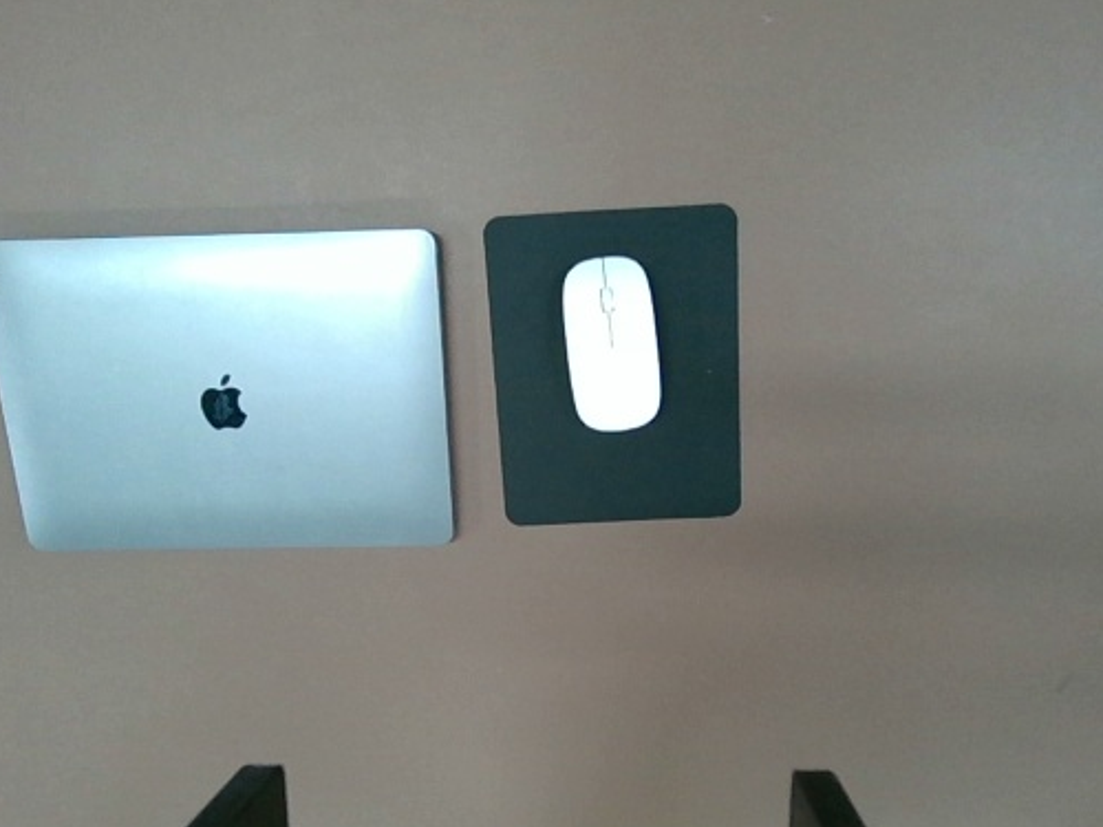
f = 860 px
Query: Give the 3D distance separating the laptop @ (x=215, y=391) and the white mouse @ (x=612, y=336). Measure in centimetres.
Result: 26.9cm.
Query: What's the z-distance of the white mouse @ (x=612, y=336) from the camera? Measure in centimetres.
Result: 54.3cm.
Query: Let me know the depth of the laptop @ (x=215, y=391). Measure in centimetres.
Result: 57.1cm.
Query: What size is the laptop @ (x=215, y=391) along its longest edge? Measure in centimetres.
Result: 30.4cm.
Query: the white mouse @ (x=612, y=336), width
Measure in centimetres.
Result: 5.6cm.
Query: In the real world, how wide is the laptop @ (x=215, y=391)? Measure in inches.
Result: 8.3in.
